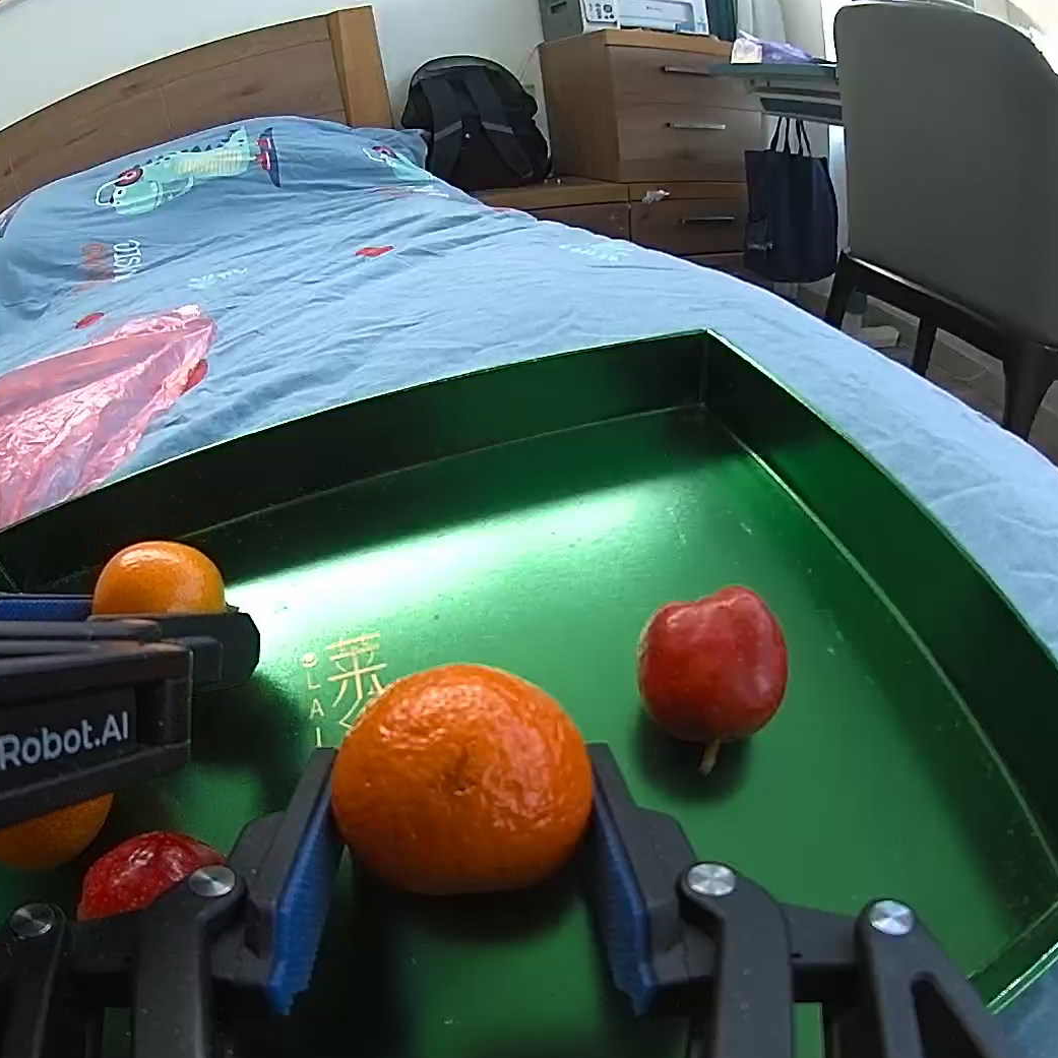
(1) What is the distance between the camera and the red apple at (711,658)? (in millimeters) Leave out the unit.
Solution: 113
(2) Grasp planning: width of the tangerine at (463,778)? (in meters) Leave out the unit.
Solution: 0.042
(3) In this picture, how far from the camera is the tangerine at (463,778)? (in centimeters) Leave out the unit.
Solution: 8.9
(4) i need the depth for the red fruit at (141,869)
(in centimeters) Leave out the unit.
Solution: 9.8
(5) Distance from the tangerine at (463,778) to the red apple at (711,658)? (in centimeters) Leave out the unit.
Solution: 5.5
